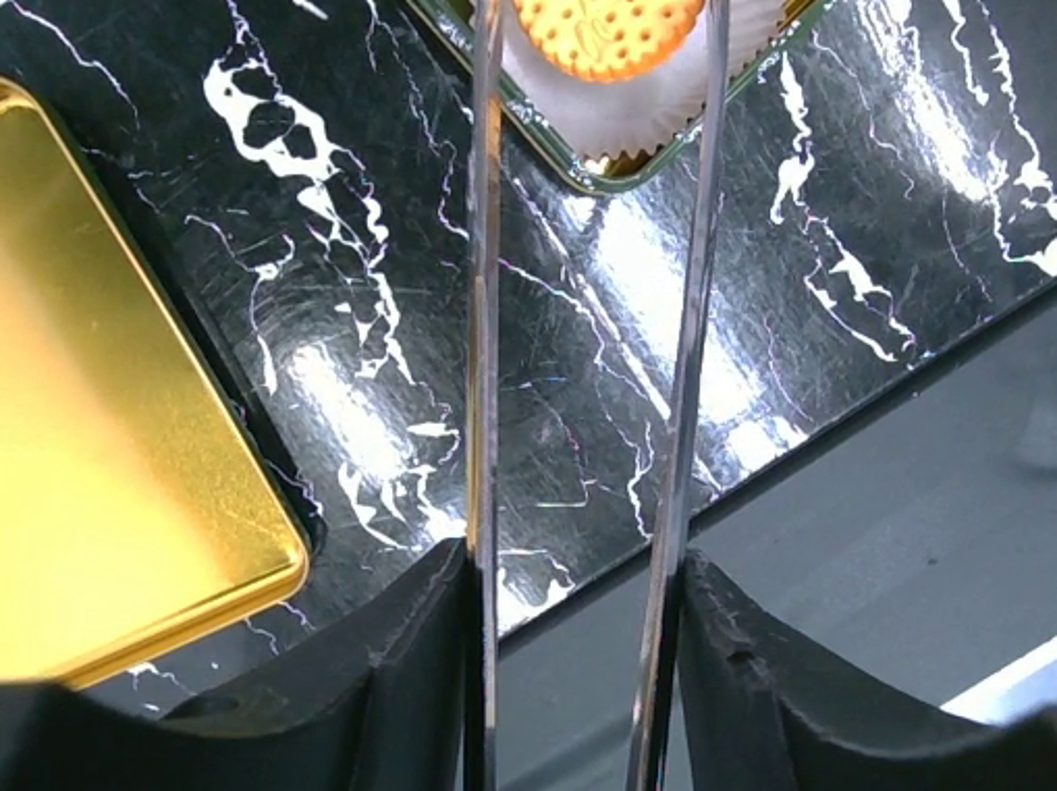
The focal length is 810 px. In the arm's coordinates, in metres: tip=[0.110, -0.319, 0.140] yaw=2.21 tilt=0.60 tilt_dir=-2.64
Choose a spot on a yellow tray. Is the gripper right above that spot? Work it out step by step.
Yellow tray: at (106, 522)
Going straight down, the gripper lands at: (543, 419)
Gap right in the picture ≈ -0.148 m
Gap up in the picture ≈ -0.035 m
Picture right, in the arm's axes = (cos(yaw), sin(yaw)) = (cos(2.21), sin(2.21)) = (-0.597, 0.803)
Picture up, in the arm's axes = (-sin(yaw), cos(yaw)) = (-0.803, -0.597)
Move = gap right * picture right + gap up * picture up = -0.148 * (-0.597, 0.803) + (-0.035) * (-0.803, -0.597) = (0.116, -0.098) m
New position = tip + move = (0.110, -0.319) + (0.116, -0.098) = (0.226, -0.417) m
Distance to move = sqrt(0.116^2 + (-0.098)^2) = 0.152 m
Lined up (within 0.02 m)? 0.152 >= 0.02, so no
